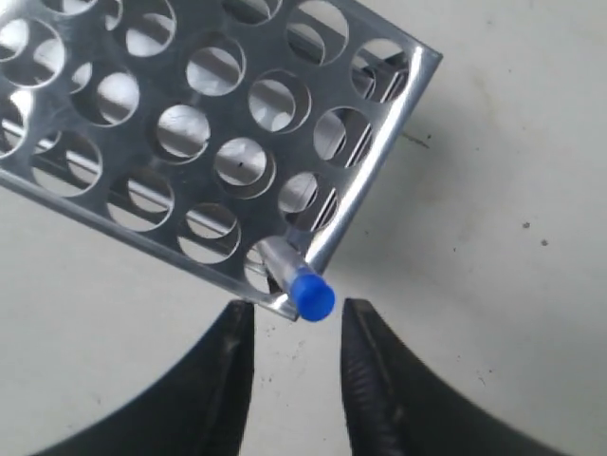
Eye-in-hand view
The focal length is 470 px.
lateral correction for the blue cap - Right 0.4 cm.
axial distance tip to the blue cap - 1.7 cm.
